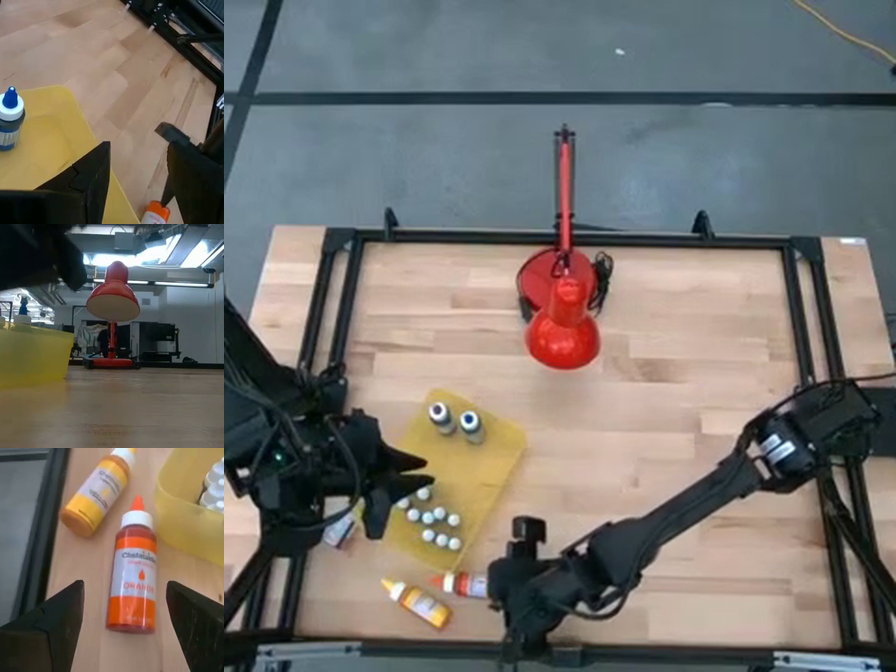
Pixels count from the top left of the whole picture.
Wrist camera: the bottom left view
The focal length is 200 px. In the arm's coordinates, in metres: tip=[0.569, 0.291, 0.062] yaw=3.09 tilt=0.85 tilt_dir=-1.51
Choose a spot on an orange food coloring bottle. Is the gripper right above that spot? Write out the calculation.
Orange food coloring bottle: at (137, 575)
Where the gripper would land: (129, 604)
Offset right in the picture ≈ 0.006 m
Offset up in the picture ≈ 0.020 m
Picture right, in the arm's axes = (cos(yaw), sin(yaw)) = (cos(3.09), sin(3.09)) = (-0.999, 0.052)
Picture up, in the arm's axes = (-sin(yaw), cos(yaw)) = (-0.052, -0.999)
Move = offset right × picture right + offset up × picture up = 0.006 × (-0.999, 0.052) + 0.020 × (-0.052, -0.999) = (-0.007, -0.020) m
New position = tip + move = (0.569, 0.291) + (-0.007, -0.020) = (0.562, 0.271) m
Length of the move = √((-0.007)² + (-0.020)²) = 0.021 m
Lined up (within 0.02 m)? 0.021 ≥ 0.02, so no
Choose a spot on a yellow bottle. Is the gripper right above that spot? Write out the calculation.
Yellow bottle: at (96, 491)
Where the gripper would land: (129, 604)
Offset right in the picture ≈ -0.026 m
Offset up in the picture ≈ 0.104 m
Picture right, in the arm's axes = (cos(yaw), sin(yaw)) = (cos(3.09), sin(3.09)) = (-0.999, 0.052)
Picture up, in the arm's axes = (-sin(yaw), cos(yaw)) = (-0.052, -0.999)
Move = offset right × picture right + offset up × picture up = -0.026 × (-0.999, 0.052) + 0.104 × (-0.052, -0.999) = (0.021, -0.105) m
New position = tip + move = (0.569, 0.291) + (0.021, -0.105) = (0.590, 0.186) m
Length of the move = √(0.021² + (-0.105)²) = 0.107 m
Lined up (within 0.02 m)? 0.107 ≥ 0.02, so no
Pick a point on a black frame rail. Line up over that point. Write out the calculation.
Black frame rail: at (50, 504)
Where the gripper would land: (129, 604)
Offset right in the picture ≈ -0.082 m
Offset up in the picture ≈ 0.119 m
Picture right, in the arm's axes = (cos(yaw), sin(yaw)) = (cos(3.09), sin(3.09)) = (-0.999, 0.052)
Picture up, in the arm's axes = (-sin(yaw), cos(yaw)) = (-0.052, -0.999)
Move = offset right × picture right + offset up × picture up = -0.082 × (-0.999, 0.052) + 0.119 × (-0.052, -0.999) = (0.076, -0.123) m
New position = tip + move = (0.569, 0.291) + (0.076, -0.123) = (0.645, 0.168) m
Length of the move = √(0.076² + (-0.123)²) = 0.145 m
Already lined up (within 0.02 m)? 0.145 ≥ 0.02, so no
